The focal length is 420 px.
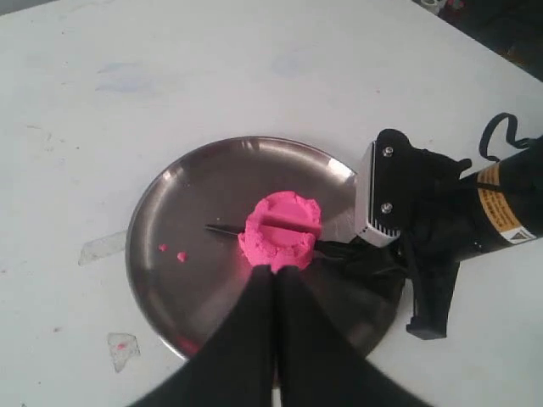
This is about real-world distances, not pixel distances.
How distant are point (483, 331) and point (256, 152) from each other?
11.15 inches

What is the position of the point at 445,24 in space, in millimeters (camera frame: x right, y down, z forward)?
(305, -282, 741)

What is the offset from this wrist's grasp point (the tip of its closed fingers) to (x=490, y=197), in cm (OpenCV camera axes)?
(14.0, -2.3, 15.2)

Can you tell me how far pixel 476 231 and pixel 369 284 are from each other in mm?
135

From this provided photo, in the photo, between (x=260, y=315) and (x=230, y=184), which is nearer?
(x=260, y=315)

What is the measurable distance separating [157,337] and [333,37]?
0.506 meters

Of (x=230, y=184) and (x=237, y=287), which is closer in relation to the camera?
(x=237, y=287)

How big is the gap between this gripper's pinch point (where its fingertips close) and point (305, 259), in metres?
0.258

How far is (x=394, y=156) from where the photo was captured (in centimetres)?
29.8

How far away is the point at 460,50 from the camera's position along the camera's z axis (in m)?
0.694

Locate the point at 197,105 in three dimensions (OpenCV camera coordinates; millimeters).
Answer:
(-90, -97, 512)

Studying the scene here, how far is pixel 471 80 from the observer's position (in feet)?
2.108

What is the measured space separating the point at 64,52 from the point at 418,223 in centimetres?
48.0

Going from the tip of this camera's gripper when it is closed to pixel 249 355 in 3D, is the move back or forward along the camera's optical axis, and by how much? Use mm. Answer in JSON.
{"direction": "back", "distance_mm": 47}

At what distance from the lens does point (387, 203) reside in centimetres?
28.4

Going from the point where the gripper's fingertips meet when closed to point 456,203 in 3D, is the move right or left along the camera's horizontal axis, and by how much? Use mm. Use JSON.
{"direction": "right", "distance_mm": 126}

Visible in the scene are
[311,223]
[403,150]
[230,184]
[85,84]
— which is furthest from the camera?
[85,84]

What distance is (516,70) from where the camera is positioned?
683mm

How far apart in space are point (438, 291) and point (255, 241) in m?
0.151

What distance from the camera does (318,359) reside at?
72 millimetres

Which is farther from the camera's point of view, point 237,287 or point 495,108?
point 495,108

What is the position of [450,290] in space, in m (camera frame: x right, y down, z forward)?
(0.129, 0.076, 0.304)

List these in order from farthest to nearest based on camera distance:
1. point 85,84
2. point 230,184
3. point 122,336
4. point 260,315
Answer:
point 85,84
point 230,184
point 122,336
point 260,315

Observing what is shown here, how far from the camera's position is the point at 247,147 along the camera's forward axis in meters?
0.466

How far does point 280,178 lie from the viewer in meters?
0.458

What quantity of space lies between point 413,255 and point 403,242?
0.039 ft

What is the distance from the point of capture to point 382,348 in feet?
1.193
